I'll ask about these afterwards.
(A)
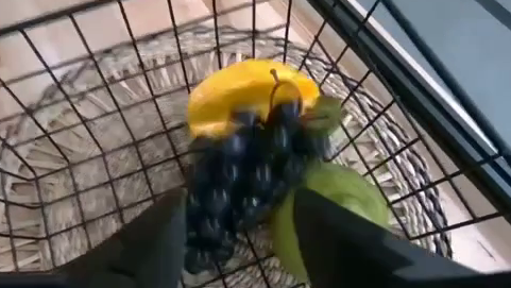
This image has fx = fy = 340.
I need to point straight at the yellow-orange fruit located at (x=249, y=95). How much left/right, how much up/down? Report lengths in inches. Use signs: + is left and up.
[-0.6, 0.1]
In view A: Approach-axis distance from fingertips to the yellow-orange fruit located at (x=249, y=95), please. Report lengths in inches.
5.3
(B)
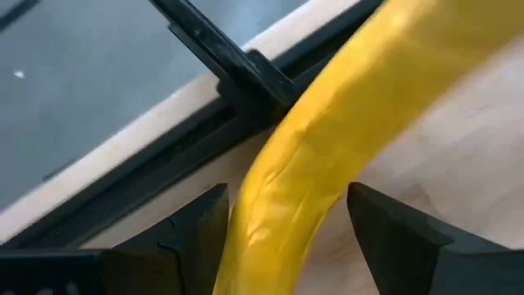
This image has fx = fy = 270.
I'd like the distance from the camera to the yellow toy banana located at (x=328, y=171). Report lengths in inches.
3.8
